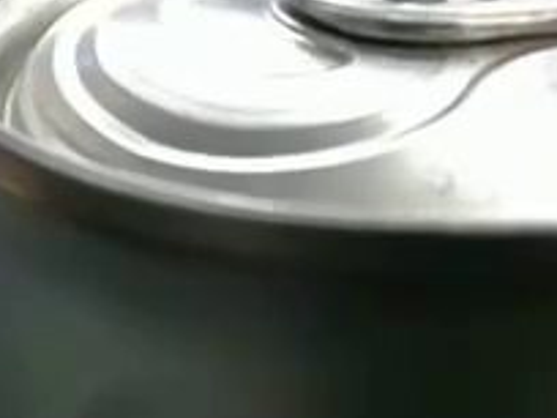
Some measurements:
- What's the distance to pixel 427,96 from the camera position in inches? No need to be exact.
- I'd say 3 inches.
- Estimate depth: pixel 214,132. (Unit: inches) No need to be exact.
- The depth is 3 inches.
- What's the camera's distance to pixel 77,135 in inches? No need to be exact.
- Depth: 3 inches.
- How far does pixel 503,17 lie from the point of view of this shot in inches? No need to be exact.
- I'd estimate 3 inches.
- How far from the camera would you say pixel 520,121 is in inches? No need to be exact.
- Pixel 520,121 sits about 3 inches away.
